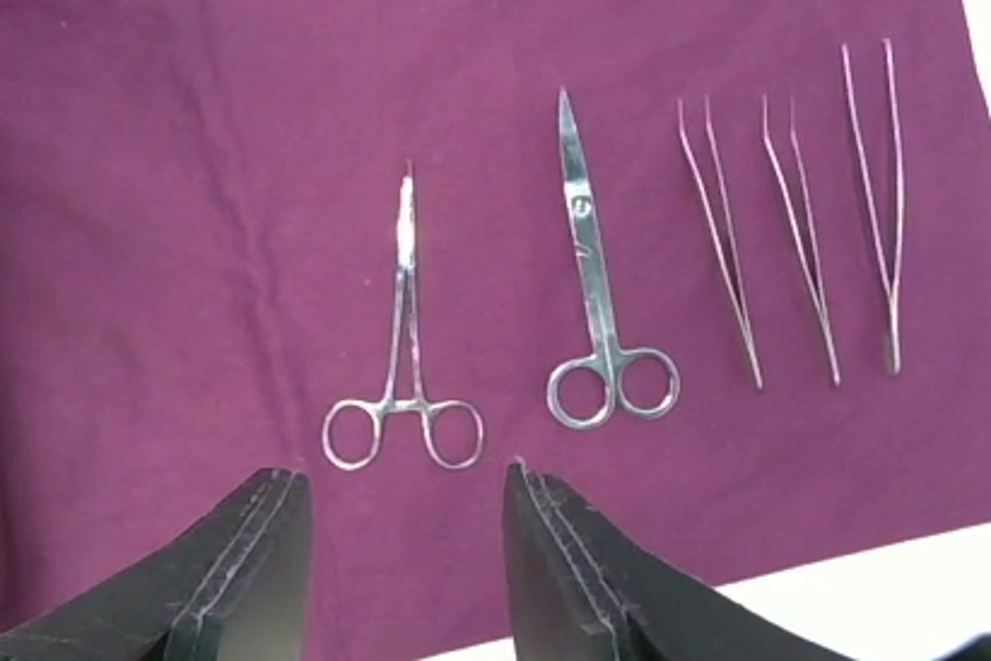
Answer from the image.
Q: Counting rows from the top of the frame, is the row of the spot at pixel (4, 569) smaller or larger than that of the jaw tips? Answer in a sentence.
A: The row number is larger for the spot at pixel (4, 569).
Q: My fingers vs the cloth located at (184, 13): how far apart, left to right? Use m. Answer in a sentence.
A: Relative to the jaws, the side-to-side position of the cloth is 0.087 meters to the left.
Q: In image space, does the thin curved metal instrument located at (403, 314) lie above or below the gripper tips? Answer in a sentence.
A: In the image, the thin curved metal instrument located at (403, 314) is above the gripper tips.
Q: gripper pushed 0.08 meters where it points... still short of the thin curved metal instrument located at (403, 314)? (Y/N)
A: Y
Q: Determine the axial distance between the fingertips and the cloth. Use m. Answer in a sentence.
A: For the fingertips to be even with the cloth, the arm must advance 0.271 meters.
